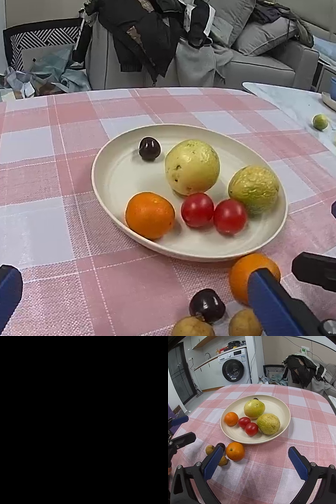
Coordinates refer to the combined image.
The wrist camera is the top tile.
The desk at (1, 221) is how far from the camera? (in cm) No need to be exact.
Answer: Roughly 21 cm.
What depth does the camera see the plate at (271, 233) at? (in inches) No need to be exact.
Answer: Roughly 9 in.
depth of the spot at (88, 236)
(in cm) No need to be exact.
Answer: Roughly 22 cm.
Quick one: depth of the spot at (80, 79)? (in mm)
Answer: Roughly 1489 mm.
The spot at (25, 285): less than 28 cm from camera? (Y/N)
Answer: Y.
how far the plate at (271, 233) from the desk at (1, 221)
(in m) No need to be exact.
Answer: Roughly 0.24 m.
